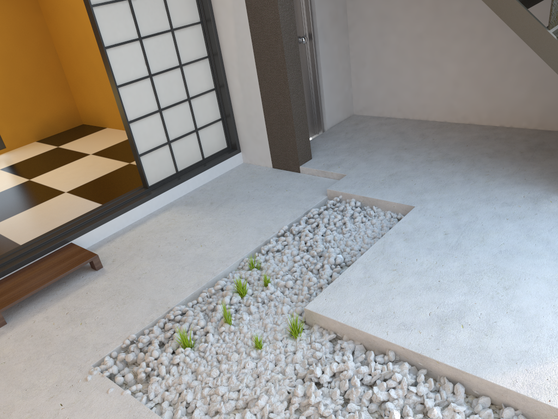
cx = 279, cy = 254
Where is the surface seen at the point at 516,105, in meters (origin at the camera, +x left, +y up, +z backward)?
(-1.94, 1.22, -3.93)

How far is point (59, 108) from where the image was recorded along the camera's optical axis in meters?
5.80

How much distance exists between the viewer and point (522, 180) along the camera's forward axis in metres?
3.21

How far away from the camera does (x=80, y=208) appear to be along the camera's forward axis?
375cm

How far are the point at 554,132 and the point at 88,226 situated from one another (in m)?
3.65

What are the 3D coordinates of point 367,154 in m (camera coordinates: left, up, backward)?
(-0.74, 0.84, -4.01)

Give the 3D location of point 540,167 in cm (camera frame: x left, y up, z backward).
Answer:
(-181, 60, -333)

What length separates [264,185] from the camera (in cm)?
393

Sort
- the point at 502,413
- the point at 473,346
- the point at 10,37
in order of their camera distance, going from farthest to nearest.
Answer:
the point at 10,37 → the point at 473,346 → the point at 502,413

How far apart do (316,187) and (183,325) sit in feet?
5.69

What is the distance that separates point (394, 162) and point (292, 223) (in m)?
1.05

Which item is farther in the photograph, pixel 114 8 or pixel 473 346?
pixel 114 8

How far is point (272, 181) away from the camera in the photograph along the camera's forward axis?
3976 millimetres

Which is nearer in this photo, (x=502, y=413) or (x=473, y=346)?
(x=502, y=413)

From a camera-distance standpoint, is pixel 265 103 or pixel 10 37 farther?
pixel 10 37

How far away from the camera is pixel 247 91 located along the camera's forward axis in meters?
3.97

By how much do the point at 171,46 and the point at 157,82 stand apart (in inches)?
12.0

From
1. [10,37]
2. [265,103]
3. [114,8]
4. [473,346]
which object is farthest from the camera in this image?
[10,37]

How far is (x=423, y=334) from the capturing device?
2.13m

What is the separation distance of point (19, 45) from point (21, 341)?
4.13 meters

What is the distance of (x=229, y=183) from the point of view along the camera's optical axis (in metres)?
4.07

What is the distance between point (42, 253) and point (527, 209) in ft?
10.2

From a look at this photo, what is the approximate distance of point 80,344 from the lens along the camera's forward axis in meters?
2.53
